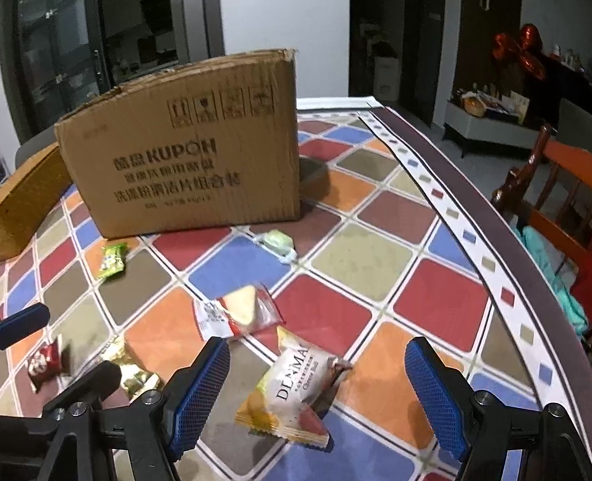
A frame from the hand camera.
<question>how far pixel (89, 230) from pixel (198, 149)
Answer in millimetres.</question>
<answer>That's roughly 223 mm.</answer>
<question>Compare pixel (406, 31) with pixel (89, 230): which one is closer to the camera?</question>
<answer>Pixel (89, 230), I think.</answer>
<question>Is pixel (308, 77) or is pixel (299, 259) the farther one from the camera?</question>
<answer>pixel (308, 77)</answer>
